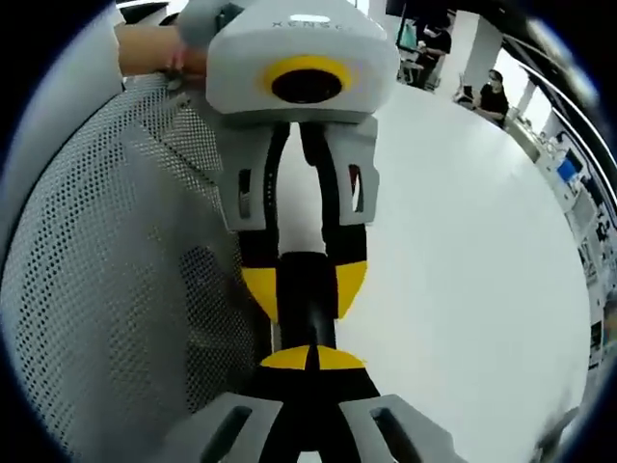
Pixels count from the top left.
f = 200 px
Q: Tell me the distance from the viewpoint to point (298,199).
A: approximately 19.9 cm
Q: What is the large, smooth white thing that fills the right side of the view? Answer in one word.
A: Table
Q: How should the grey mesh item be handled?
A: Grip it gently and keep the gripper tips from snagging in its holes.
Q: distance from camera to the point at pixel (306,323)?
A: approximately 12.2 cm
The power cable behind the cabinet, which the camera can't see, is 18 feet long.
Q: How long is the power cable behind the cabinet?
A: The power cable is 18 feet long.
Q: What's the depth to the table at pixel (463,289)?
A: approximately 16.3 cm
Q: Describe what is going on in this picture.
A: Two grey and black grippers with yellow tips meet around a dark cylindrical object, next to a grey mesh item on a smooth white surface. Part of someone's arm shows at the upper left. Two people in dark clothes are in the background of what looks like a bright workspace.
